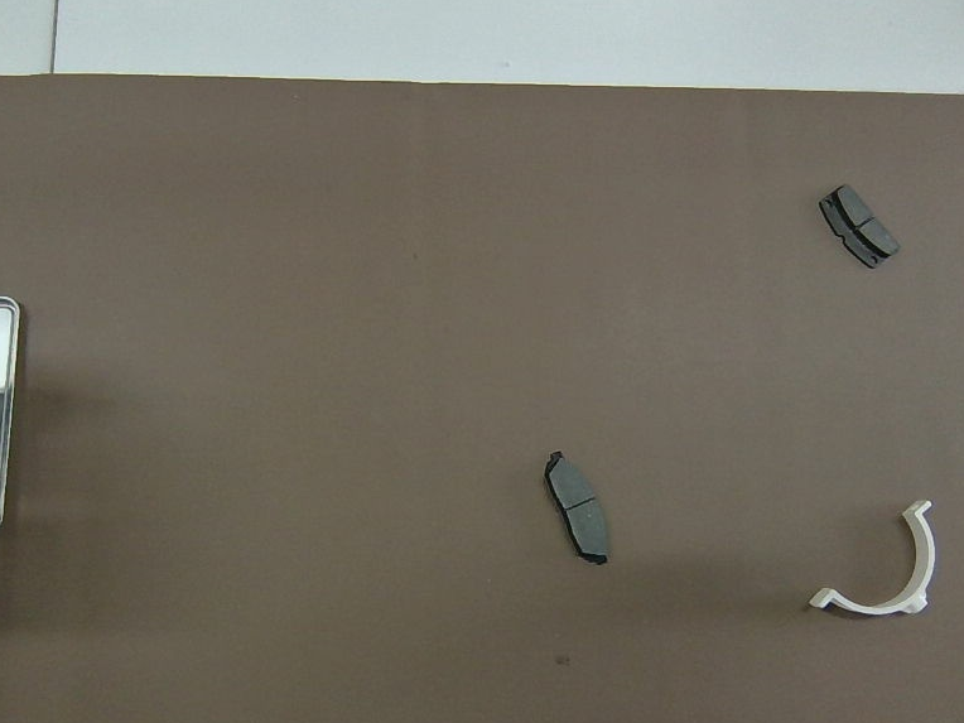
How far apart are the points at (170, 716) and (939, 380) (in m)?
0.845
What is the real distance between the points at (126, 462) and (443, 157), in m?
0.459
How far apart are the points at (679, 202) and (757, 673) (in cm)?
48.9
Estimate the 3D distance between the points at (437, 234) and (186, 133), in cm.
29.1
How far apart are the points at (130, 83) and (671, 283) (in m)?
0.613
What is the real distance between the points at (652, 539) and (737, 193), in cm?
38.0
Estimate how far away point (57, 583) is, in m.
0.853
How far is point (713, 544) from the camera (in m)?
0.862
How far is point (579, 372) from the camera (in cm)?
88.9
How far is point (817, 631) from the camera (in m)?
0.854
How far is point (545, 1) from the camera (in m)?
0.951
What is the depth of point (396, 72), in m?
0.932
